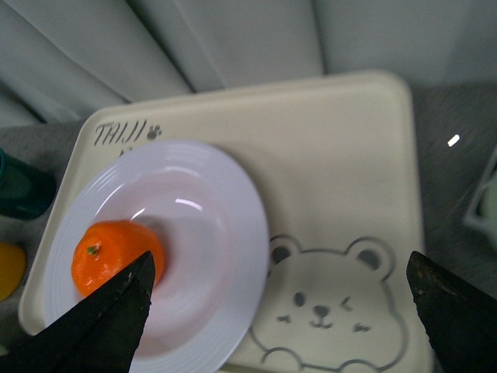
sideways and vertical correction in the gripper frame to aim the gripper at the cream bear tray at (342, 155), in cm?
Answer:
7.5cm to the right / 4.2cm down
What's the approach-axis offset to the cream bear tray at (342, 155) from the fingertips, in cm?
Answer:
17.9cm
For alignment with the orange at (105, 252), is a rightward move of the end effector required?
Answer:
no
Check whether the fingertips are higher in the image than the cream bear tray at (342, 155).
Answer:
no
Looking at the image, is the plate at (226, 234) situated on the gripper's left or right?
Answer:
left
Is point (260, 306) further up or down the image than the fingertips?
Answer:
down
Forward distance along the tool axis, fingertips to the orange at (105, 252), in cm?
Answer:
11.2cm
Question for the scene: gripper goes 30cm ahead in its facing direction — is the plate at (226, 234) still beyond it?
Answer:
no
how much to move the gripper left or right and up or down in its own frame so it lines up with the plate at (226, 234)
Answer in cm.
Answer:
2.9cm to the left / 10.7cm down
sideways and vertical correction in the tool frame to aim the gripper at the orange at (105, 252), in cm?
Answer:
12.3cm to the left / 9.6cm down
